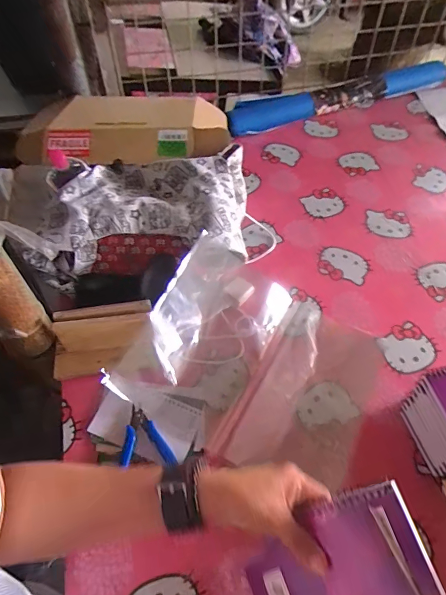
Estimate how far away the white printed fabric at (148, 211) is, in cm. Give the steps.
Opposite edges: (22, 252), (246, 206)
Real size ≈ 37.5 cm
Apparent size = √((246 - 22)² + (252 - 206)²) = 229 px
Focal length ≈ 390 px
Distance from the camera = focal length · real size / apparent size = 390 · 37.5 / 229 = 63.9 cm
